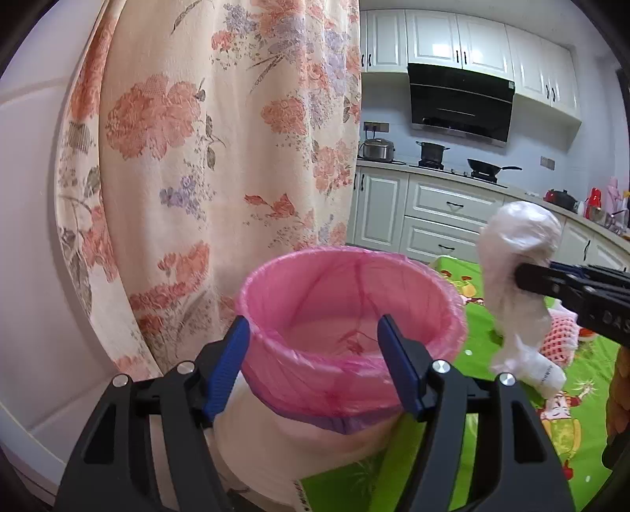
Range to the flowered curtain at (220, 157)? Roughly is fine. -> Estimated at 30 centimeters.
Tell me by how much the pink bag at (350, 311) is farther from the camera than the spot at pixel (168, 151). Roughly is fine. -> My estimate is 19 centimeters.
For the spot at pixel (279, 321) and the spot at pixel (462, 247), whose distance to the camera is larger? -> It would be the spot at pixel (462, 247).
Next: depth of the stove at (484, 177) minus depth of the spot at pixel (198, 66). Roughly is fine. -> It's 128 centimeters deeper.
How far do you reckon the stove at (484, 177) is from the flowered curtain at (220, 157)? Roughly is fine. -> I get 194 centimeters.
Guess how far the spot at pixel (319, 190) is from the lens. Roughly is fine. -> Depth: 53 centimeters.
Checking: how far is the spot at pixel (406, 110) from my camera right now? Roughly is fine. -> Depth: 183 centimeters.
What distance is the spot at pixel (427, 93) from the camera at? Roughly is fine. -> 149 centimeters from the camera.
